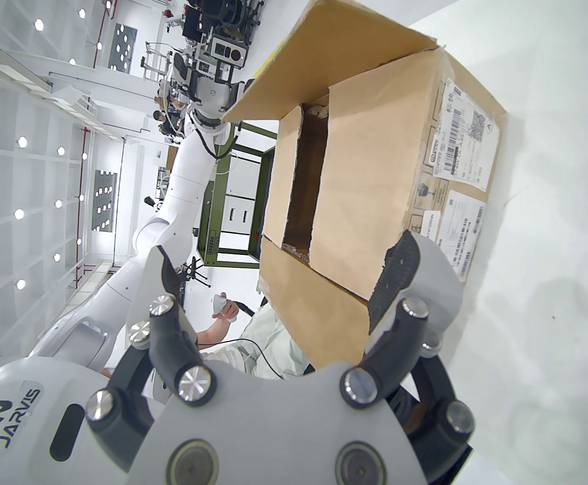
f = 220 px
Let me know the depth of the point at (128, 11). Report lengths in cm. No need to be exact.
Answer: 461 cm
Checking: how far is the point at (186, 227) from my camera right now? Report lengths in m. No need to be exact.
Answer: 0.51 m
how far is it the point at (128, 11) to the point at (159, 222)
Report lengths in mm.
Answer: 7633 mm
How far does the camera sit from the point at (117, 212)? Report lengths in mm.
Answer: 6116 mm
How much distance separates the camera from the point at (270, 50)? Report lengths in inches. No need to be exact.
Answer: 106 in
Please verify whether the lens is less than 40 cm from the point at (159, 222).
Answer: no
